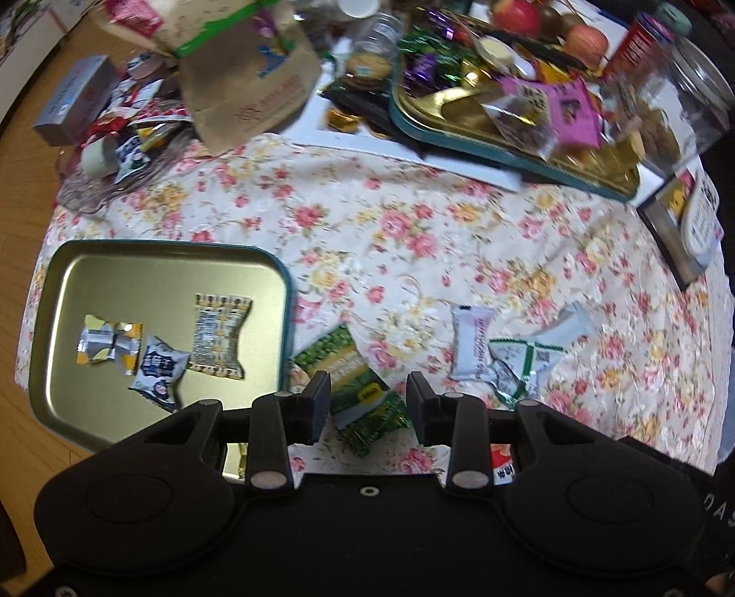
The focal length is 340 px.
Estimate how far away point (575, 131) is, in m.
0.261
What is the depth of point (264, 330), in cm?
27.5
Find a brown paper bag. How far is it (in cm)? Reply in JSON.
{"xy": [238, 81], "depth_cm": 25.4}
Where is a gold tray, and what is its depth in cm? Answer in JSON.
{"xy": [146, 283], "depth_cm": 27.9}
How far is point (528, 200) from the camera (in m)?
0.292
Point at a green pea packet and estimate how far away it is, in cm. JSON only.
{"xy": [366, 409], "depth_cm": 25.8}
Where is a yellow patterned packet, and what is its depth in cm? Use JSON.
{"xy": [220, 313], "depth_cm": 26.3}
